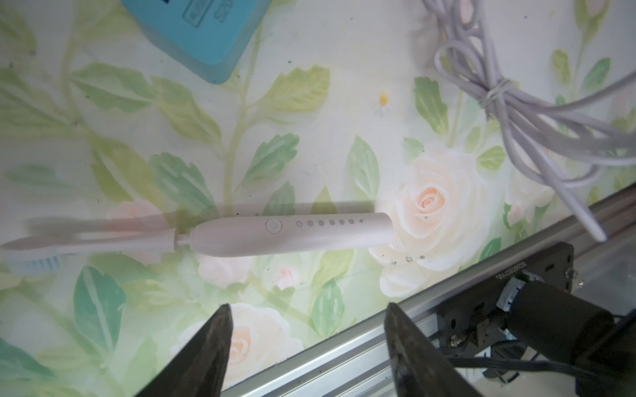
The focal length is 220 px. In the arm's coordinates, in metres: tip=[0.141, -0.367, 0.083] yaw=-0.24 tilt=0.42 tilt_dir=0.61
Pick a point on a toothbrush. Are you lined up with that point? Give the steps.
Toothbrush: pixel (289, 234)
Spot straight below the gripper: (283, 248)
Error right in the image ≈ 0.001 m
Error up in the image ≈ 0.017 m
Image right, in the arm's axes = (cos(yaw), sin(yaw)) = (cos(-0.24), sin(-0.24)) = (0.971, -0.238)
Image up, in the arm's axes = (-sin(yaw), cos(yaw)) = (0.238, 0.971)
Move = error right × image right + error up × image up = 0.001 × (0.971, -0.238) + 0.017 × (0.238, 0.971) = (0.005, 0.016) m
Target = tip + move = (0.141, -0.367) + (0.005, 0.016) = (0.146, -0.351) m
Distance to move = √(0.005² + 0.016²) = 0.017 m
Lined up (within 0.02 m)? 0.017 < 0.02, so yes
